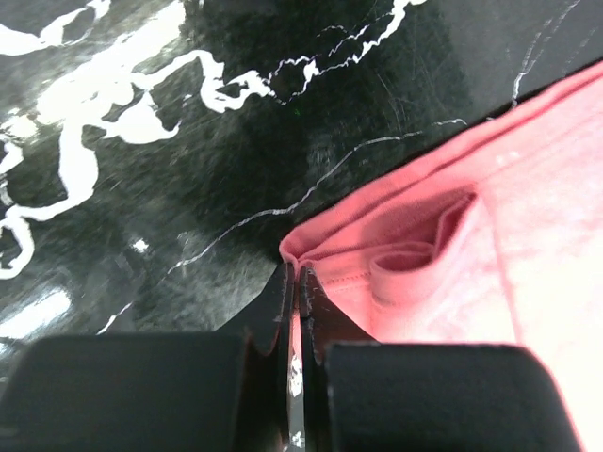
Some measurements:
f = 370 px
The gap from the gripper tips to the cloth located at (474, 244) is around 8.9 centimeters.
